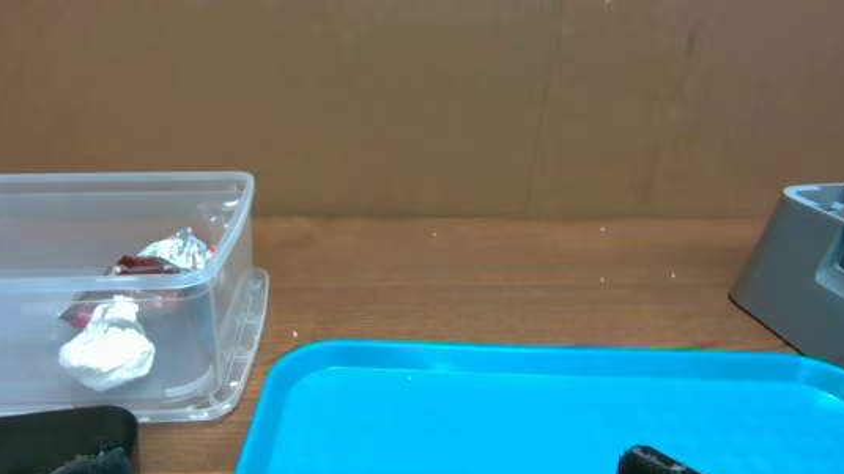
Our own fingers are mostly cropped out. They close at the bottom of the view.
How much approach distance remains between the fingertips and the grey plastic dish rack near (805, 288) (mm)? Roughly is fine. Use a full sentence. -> Counting only the direction the gripper points, the grey plastic dish rack is ahead of the jaw tips by 280 millimeters.
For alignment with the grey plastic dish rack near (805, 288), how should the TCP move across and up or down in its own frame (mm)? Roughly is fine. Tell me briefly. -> Go 333 millimeters to the right and 102 millimeters down.
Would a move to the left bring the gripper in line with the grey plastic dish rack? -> nope
